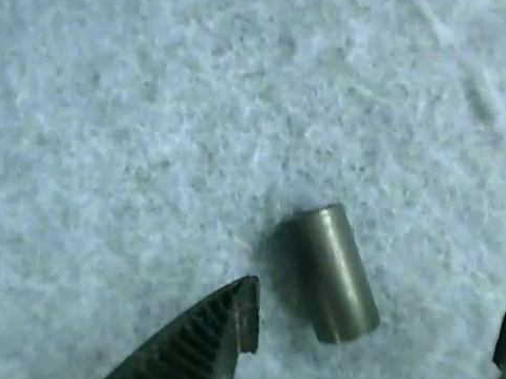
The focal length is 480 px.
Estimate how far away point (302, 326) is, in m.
0.135
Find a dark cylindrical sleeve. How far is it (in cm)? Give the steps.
Position in the image: (333, 275)
Edges: (310, 211), (352, 339)
Span in the image = √((352 − 310)² + (339 − 211)²) = 135 px
Real span ≈ 3.4 cm
Distance from the camera = focal length × real span / span in the image = 480 × 3.4 / 135 = 12.1 cm
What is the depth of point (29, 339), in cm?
13.0
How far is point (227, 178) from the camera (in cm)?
13.3
